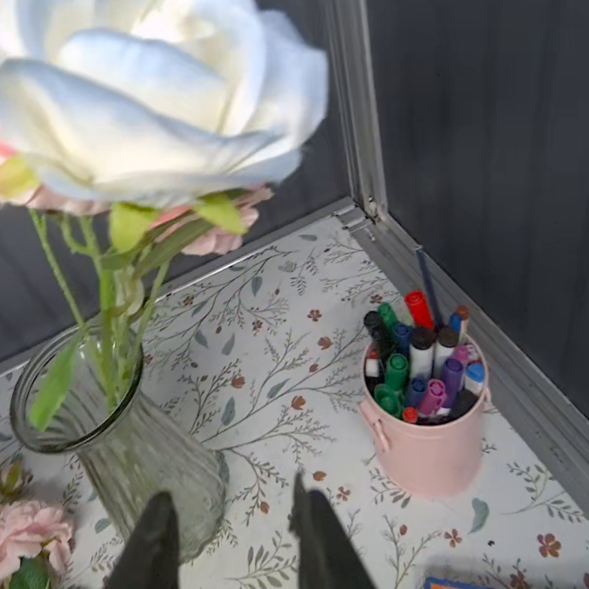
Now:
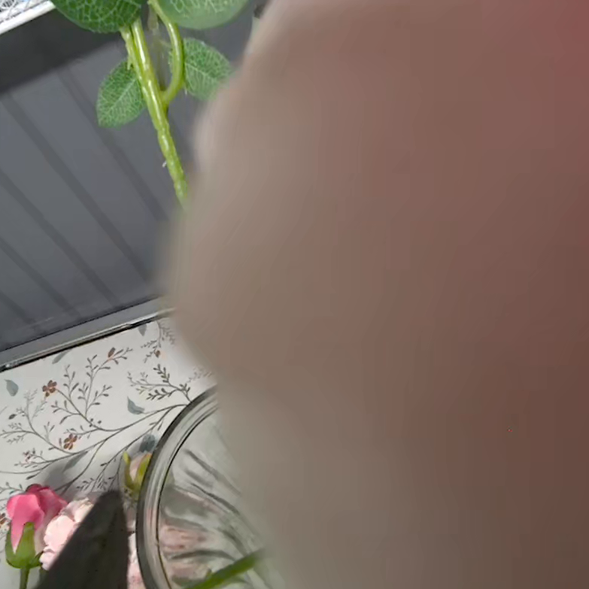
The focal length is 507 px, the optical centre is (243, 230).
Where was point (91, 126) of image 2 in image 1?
out of view
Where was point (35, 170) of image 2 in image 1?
out of view
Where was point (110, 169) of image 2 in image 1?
out of view
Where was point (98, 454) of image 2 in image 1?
out of view
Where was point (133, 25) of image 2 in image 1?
hidden
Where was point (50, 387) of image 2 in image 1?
out of view
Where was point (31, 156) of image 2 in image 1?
out of view
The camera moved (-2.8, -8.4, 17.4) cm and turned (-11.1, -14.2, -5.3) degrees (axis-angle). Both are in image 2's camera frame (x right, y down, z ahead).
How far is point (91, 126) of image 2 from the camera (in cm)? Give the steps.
Match in image 1: out of view, so can't triangulate
Estimated depth ≈ 42.9 cm
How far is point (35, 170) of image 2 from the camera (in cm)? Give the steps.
Match in image 1: out of view, so can't triangulate
Estimated depth ≈ 45.4 cm
